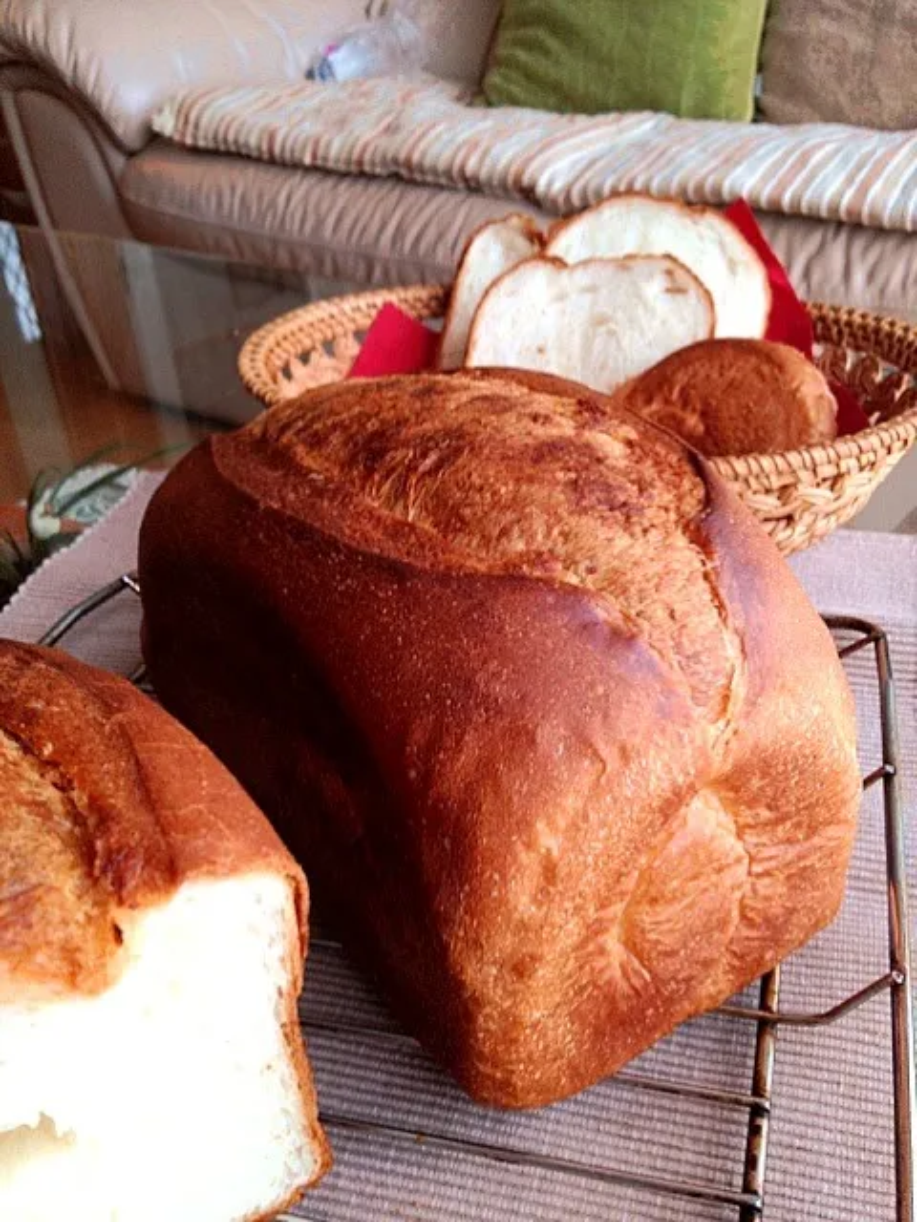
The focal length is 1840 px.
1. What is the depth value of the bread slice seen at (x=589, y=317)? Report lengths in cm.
It's about 83.1 centimetres away.
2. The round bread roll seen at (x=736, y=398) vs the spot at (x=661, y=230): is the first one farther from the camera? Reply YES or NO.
NO.
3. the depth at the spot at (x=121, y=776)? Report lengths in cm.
Somewhere near 54.1 centimetres.
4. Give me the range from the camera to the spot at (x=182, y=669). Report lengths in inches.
Depth: 26.2 inches.
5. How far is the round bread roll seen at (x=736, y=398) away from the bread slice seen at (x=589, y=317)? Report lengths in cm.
Close to 11.2 centimetres.
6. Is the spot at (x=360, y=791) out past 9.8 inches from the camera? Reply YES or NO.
YES.
